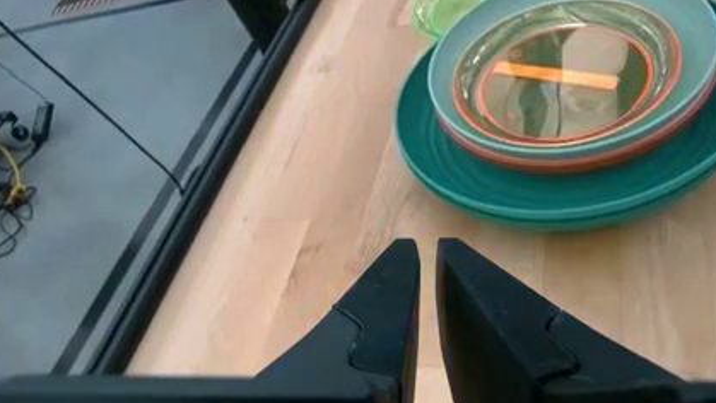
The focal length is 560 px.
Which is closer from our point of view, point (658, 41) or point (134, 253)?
point (658, 41)

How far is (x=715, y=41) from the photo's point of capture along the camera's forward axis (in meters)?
0.341

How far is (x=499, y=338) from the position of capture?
0.224ft

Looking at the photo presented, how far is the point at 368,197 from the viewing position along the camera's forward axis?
0.461 metres

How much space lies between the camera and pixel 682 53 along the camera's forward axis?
0.356m

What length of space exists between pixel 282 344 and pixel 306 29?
0.420m

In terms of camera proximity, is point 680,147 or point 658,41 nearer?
point 680,147

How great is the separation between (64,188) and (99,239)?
0.501 metres

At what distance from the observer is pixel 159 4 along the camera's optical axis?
351.8 centimetres

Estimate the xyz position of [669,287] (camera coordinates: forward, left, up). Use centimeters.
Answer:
(32.3, -18.4, -5.1)

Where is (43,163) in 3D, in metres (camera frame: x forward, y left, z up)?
(2.718, 1.528, 0.189)

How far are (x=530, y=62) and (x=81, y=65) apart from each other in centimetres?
347.5

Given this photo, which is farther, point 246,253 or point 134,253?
point 134,253

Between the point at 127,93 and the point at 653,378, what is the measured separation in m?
3.127

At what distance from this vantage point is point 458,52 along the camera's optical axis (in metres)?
0.441

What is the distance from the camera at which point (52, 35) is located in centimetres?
382.5

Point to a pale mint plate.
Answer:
(687, 35)

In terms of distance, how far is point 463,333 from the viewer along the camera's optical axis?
8.5 cm
